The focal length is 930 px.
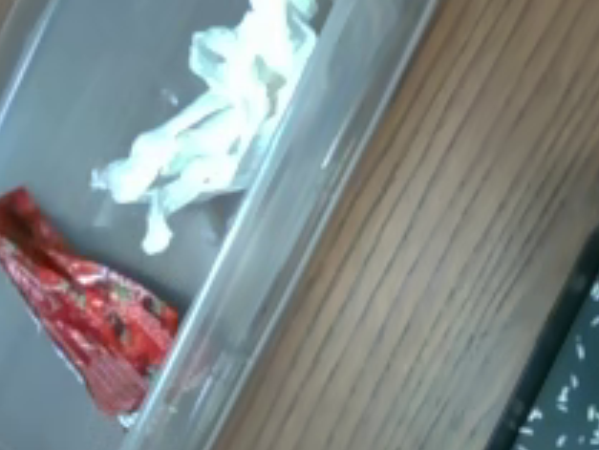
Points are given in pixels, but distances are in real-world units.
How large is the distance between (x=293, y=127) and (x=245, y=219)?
0.038 metres

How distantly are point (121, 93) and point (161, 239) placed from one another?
10.2cm

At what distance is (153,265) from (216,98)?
100 mm

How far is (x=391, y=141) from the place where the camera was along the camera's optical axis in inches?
16.73

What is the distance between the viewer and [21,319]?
0.470m

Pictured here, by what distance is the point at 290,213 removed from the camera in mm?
414

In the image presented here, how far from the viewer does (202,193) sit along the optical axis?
1.303ft

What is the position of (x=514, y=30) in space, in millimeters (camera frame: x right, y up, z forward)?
(96, 87, 411)

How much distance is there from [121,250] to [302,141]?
0.420 ft

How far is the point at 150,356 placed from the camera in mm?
429

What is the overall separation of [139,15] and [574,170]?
8.65 inches

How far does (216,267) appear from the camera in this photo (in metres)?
0.340

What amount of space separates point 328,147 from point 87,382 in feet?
0.505

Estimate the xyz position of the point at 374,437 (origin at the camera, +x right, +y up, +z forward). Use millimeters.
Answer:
(34, -96, 421)

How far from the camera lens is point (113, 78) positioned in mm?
460

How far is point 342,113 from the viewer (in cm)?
40.6

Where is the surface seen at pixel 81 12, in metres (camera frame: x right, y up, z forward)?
(-0.107, 0.105, 0.466)

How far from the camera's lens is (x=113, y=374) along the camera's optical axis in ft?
1.408
